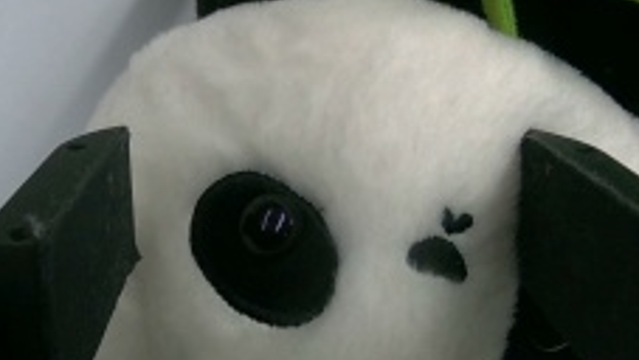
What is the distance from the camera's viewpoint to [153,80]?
114mm

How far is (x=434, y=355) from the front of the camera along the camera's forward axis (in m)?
0.099

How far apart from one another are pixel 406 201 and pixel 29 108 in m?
0.153

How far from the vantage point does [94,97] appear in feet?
0.677

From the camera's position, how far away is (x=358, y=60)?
122 mm

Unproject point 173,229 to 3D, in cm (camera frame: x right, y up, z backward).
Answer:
(-2.6, -0.9, -10.9)

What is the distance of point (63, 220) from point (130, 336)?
52mm

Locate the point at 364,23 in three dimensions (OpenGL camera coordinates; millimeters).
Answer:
(9, 32, -124)

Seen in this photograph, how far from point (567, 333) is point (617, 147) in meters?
0.032

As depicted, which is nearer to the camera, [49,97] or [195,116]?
[195,116]

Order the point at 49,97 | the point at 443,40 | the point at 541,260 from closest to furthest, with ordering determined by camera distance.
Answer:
the point at 541,260, the point at 443,40, the point at 49,97

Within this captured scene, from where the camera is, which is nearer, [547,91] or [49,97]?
[547,91]

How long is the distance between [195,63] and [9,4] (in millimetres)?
143

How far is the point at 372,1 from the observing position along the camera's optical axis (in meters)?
0.127

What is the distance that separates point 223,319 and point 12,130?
0.128 metres

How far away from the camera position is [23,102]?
0.199 m

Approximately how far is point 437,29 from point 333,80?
2.4cm

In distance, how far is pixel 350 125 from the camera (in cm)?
10.8

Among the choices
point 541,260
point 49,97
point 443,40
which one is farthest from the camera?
point 49,97

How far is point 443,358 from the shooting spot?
9.9 cm

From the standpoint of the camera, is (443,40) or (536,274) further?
(443,40)

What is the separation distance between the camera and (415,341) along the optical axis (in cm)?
9.9

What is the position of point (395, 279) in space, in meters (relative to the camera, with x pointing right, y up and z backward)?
(0.012, -0.016, -0.100)
